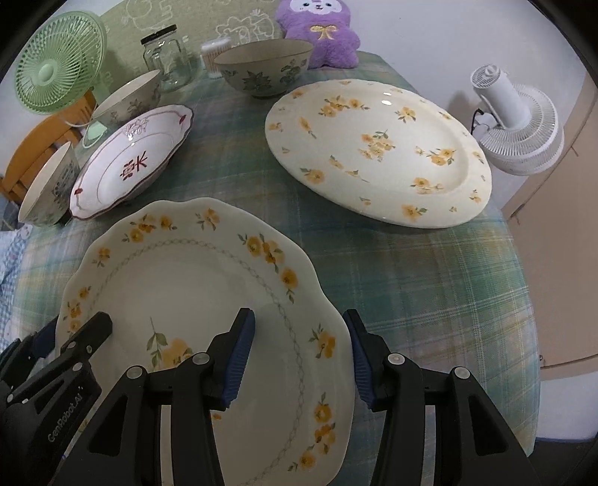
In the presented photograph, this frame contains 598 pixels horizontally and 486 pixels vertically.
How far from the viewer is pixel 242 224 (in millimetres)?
125

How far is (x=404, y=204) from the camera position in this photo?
0.128 m

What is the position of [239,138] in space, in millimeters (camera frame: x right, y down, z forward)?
(-60, -122, 210)

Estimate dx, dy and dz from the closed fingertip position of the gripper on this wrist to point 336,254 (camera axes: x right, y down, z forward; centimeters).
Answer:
(2.5, -3.8, 2.1)

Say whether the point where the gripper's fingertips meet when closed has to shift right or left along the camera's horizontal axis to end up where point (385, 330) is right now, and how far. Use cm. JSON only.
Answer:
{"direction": "right", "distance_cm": 5.3}

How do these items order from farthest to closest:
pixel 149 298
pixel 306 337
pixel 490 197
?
pixel 490 197
pixel 149 298
pixel 306 337

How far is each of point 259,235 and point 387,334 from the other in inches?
3.74

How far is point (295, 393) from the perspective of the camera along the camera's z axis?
9.9cm

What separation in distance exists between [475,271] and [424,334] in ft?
0.229

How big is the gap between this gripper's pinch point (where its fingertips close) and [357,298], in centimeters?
3.9

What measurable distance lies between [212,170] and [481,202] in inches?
8.96

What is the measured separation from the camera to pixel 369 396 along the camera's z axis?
0.222ft

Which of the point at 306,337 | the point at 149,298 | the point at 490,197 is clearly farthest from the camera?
the point at 490,197

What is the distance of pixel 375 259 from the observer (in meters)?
0.148

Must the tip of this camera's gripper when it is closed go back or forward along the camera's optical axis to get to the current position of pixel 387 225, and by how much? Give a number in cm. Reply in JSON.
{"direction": "forward", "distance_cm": 2.8}

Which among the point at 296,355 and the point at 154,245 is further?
the point at 154,245

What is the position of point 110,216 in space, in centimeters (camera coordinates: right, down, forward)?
(-19.7, -4.2, 18.1)

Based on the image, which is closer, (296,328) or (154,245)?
(296,328)

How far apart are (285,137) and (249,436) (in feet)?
0.651

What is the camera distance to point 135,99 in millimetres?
196

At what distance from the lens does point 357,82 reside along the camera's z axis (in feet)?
0.659

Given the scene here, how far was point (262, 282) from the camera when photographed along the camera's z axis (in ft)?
0.409

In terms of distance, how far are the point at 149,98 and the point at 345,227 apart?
32.2 centimetres

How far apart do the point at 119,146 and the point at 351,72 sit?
1.221 feet

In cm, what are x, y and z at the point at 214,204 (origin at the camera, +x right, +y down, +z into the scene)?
(-5.0, -3.1, 13.0)

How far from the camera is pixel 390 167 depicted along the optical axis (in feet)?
0.584

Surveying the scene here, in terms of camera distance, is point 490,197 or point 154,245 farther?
point 490,197
